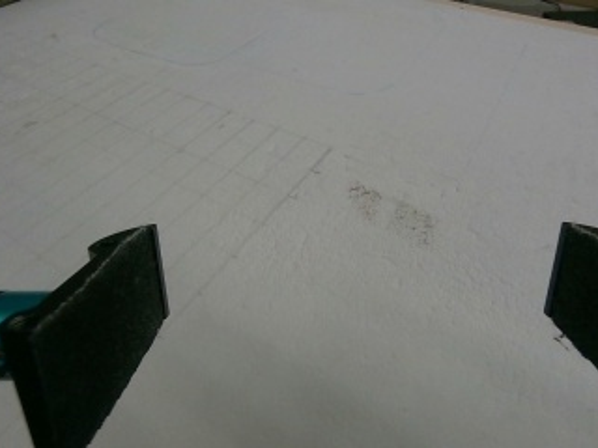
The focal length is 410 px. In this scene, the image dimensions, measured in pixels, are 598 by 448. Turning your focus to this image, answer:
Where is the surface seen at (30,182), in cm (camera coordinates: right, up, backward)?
(-15.0, 2.4, -23.0)

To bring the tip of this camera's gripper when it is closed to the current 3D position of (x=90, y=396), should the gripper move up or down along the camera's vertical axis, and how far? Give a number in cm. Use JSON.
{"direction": "down", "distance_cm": 2.1}

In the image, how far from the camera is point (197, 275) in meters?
0.184

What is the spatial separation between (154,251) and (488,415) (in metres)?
0.126

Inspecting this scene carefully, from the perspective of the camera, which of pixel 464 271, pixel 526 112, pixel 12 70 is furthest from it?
pixel 12 70

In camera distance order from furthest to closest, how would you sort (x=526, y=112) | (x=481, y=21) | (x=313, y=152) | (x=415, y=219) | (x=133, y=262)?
(x=481, y=21), (x=526, y=112), (x=313, y=152), (x=415, y=219), (x=133, y=262)

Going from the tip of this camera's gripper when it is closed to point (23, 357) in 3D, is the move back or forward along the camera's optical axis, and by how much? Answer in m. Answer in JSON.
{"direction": "back", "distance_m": 0.058}

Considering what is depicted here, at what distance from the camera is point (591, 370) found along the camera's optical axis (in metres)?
0.149

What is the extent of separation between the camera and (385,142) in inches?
9.69

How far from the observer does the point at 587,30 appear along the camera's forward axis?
355 mm

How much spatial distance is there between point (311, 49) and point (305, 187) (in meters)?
0.166

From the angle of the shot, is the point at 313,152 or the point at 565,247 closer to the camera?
the point at 565,247

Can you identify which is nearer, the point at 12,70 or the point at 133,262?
the point at 133,262

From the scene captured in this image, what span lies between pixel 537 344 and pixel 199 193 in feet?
0.569

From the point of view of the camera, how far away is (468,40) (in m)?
0.340

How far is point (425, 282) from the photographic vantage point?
0.178 metres

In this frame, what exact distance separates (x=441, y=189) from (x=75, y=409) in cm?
19.6

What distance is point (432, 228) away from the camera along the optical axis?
7.83 inches

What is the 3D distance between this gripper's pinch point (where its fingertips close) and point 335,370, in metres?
0.064

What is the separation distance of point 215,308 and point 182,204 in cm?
6.8

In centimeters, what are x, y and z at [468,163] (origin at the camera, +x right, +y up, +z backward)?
(9.8, 3.5, -23.2)

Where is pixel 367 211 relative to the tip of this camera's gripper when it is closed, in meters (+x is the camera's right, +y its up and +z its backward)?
(0.023, 0.013, -0.096)

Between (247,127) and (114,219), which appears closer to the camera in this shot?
(114,219)

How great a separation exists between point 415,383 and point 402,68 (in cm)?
24.3

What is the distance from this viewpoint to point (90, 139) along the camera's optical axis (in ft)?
0.840

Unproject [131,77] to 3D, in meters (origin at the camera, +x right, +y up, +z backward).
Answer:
(-0.126, 0.110, -0.308)

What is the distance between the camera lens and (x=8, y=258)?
0.634ft
